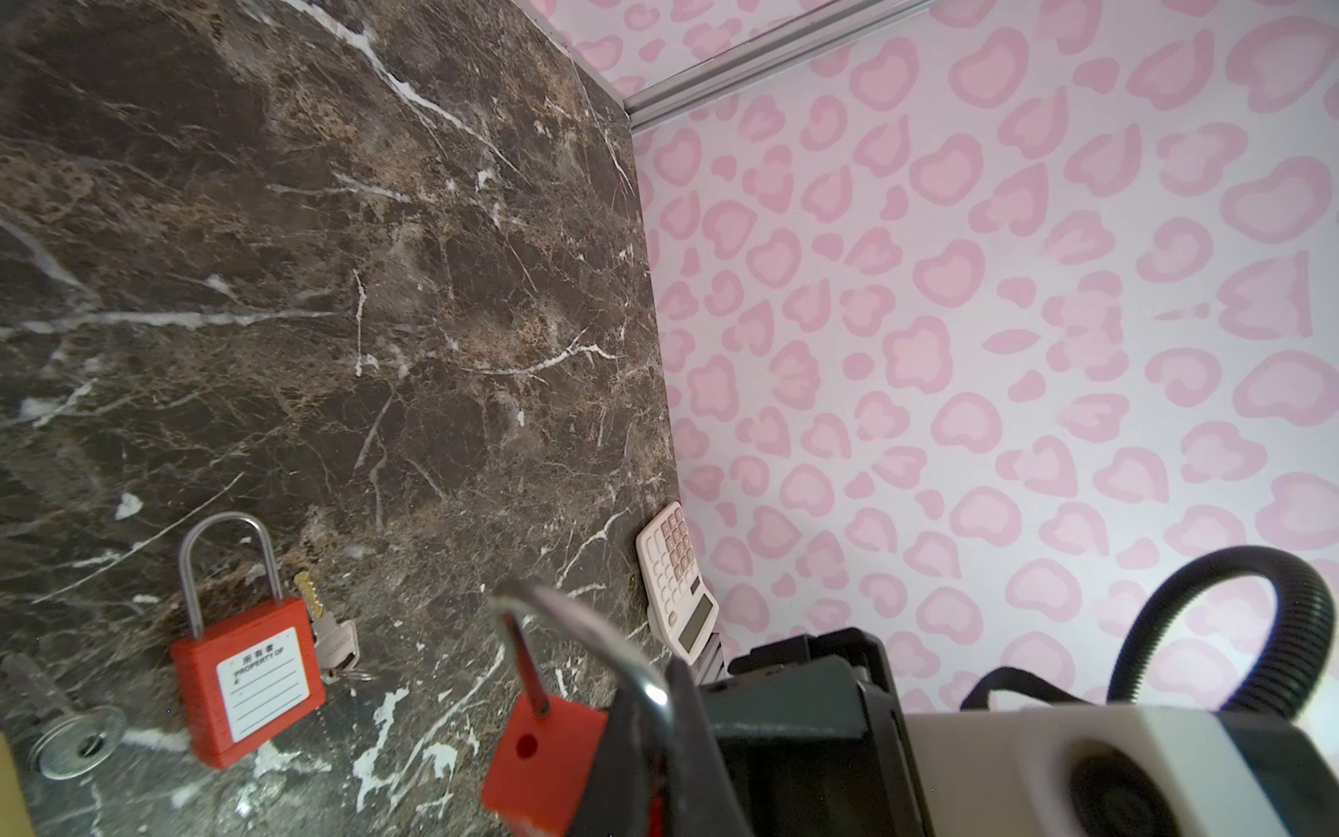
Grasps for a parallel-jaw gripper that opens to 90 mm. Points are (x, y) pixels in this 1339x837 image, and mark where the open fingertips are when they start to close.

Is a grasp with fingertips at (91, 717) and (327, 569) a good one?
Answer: Yes

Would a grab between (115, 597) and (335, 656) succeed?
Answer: Yes

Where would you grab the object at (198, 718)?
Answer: [[128, 670], [312, 587]]

